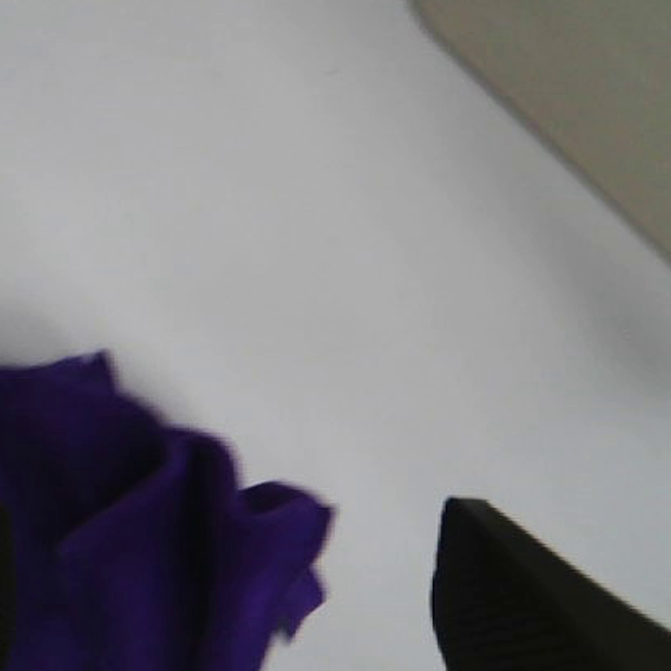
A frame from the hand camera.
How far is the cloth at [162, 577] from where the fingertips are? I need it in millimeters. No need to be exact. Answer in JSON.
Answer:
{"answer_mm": 162}
